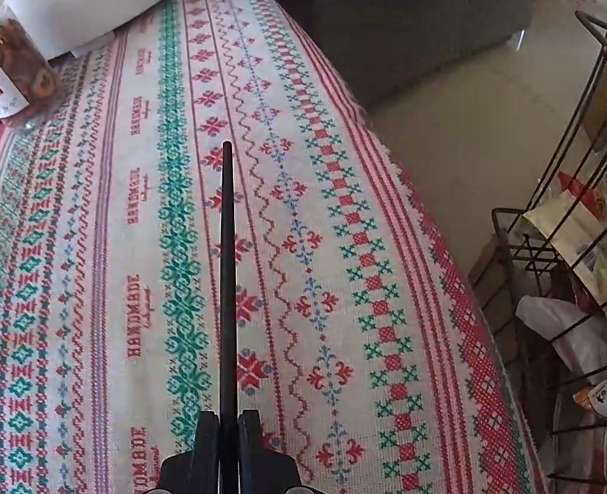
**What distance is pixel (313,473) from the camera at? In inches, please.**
4.8 inches

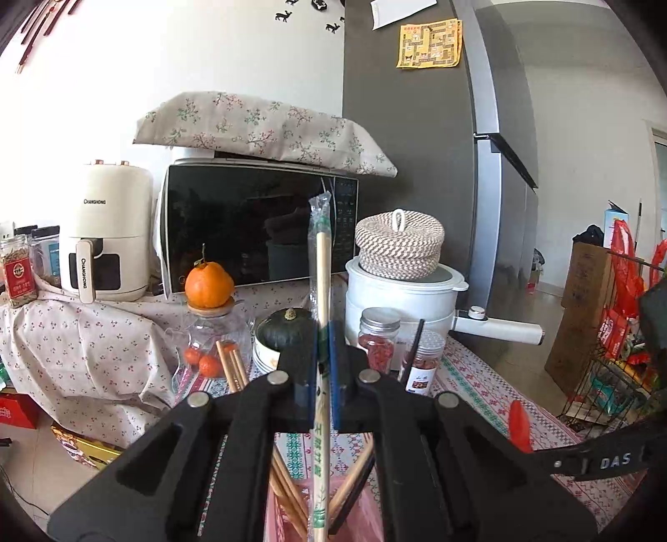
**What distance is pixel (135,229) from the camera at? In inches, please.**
16.9 inches

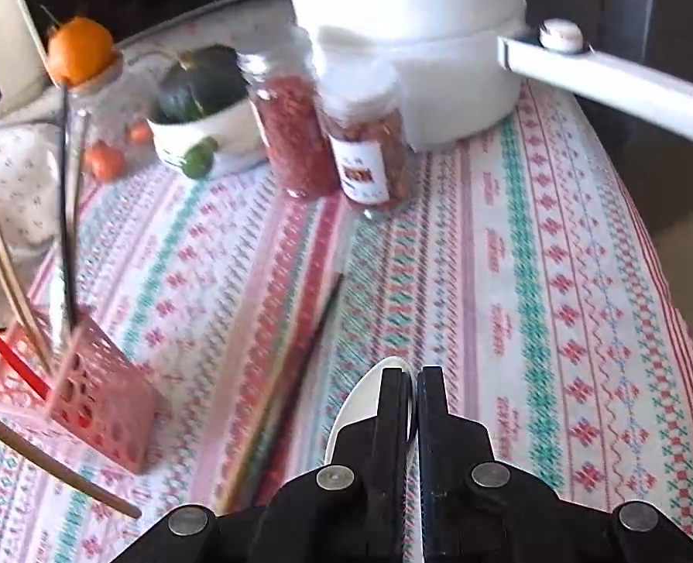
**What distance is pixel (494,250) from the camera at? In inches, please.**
13.7 inches

